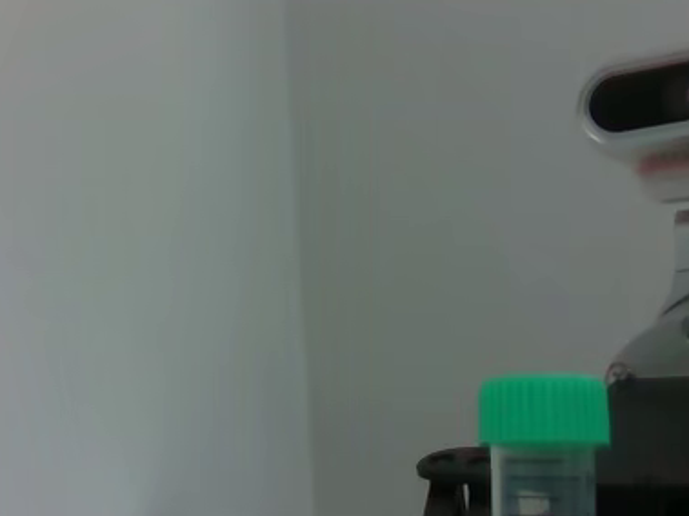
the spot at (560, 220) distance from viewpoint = 109.3 centimetres
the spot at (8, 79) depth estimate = 62.7 centimetres
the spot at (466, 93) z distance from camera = 110.2 centimetres
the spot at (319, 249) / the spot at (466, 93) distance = 21.5 centimetres
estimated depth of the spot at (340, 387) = 116.8 centimetres
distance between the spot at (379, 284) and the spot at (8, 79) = 57.9 centimetres
